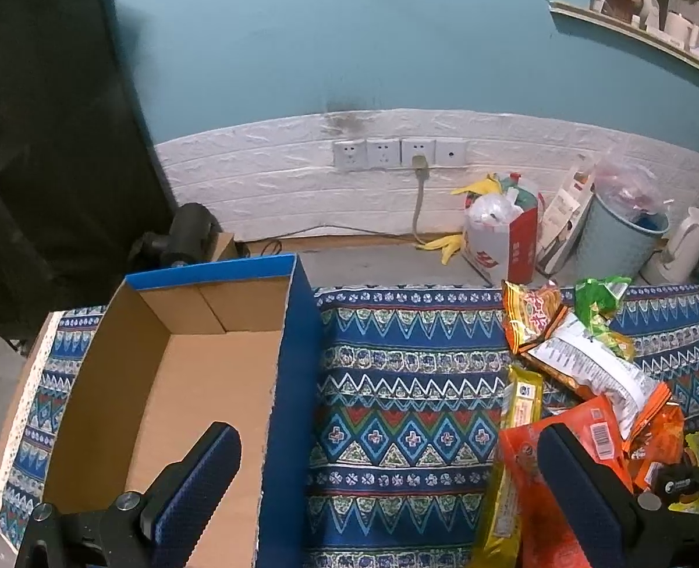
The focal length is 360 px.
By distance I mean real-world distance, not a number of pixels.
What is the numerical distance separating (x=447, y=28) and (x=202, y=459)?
2.801ft

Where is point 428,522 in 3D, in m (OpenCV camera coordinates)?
(0.064, 0.204, 0.252)

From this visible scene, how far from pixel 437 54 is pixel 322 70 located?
0.859ft

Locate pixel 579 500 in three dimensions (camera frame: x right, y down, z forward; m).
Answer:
(0.057, 0.053, 0.063)

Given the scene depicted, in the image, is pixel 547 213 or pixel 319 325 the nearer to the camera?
pixel 319 325

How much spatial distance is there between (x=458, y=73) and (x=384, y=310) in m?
0.633

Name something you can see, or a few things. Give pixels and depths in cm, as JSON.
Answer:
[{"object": "pale bin", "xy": [621, 237], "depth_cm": 69.7}, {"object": "patterned blue cloth", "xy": [405, 394], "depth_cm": 34.2}, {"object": "white kettle", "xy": [685, 249], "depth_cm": 75.2}]

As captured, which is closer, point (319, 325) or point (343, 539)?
point (343, 539)

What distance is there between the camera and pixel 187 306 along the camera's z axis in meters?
0.388

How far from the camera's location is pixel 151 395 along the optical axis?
14.73 inches

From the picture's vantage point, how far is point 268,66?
714 mm

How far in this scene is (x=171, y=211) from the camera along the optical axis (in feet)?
3.171

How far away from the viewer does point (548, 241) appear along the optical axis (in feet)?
2.818

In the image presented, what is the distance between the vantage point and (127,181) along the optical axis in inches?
29.94

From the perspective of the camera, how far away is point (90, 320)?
468 mm

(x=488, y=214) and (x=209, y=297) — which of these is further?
(x=488, y=214)

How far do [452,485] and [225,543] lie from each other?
22.2 centimetres

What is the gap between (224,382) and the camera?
376mm
